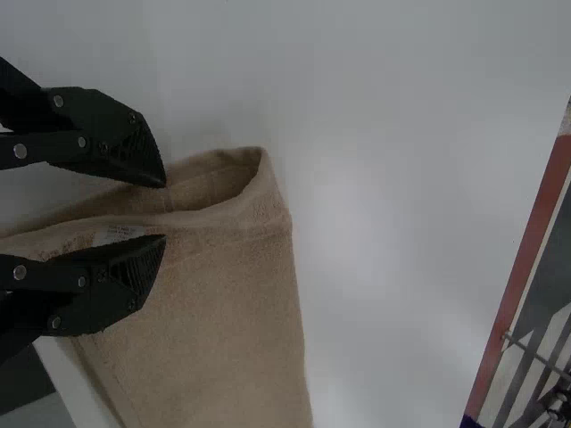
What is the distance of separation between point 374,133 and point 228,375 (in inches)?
9.60

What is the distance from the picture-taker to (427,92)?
306 mm

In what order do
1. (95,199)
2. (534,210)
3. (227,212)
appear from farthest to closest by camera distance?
(534,210)
(227,212)
(95,199)

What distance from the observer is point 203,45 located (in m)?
0.200

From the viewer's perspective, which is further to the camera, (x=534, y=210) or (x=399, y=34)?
(x=534, y=210)

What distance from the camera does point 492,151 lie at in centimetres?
39.3

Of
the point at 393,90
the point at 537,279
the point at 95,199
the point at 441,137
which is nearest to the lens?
the point at 95,199

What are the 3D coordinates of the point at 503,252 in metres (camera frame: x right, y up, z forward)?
(0.323, -0.062, 0.513)

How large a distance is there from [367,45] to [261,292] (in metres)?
0.208

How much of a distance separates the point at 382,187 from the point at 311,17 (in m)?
0.161

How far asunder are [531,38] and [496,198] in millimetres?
183

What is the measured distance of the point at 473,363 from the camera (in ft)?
2.076

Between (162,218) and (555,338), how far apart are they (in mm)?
5433

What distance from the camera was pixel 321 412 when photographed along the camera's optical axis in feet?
1.412

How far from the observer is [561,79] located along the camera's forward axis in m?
0.407

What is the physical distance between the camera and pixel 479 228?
1.469 feet

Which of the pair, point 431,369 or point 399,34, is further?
point 431,369

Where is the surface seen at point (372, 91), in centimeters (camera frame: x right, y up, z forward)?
(6.9, 9.4, 27.5)

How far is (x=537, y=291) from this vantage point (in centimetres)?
325.0

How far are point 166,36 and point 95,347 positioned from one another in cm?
20.4

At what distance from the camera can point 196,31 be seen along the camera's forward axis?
195 millimetres

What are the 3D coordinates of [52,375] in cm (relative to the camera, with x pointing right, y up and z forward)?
(-15.8, -11.2, 23.5)
